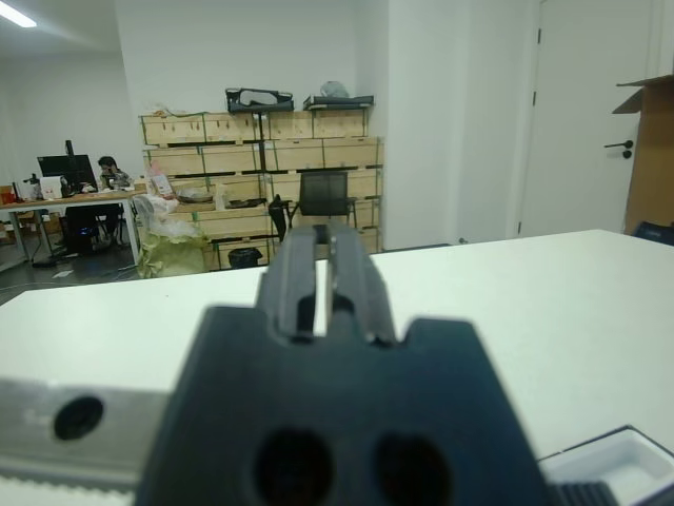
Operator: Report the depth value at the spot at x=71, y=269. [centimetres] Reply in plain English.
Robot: The spot at x=71, y=269 is at a depth of 292.4 centimetres.
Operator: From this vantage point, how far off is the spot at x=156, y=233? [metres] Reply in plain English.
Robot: The spot at x=156, y=233 has a depth from the camera of 2.286 metres.
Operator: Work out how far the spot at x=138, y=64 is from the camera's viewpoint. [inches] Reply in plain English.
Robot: The spot at x=138, y=64 lies at roughly 110.3 inches from the camera.
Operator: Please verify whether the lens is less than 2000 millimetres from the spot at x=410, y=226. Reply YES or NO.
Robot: NO
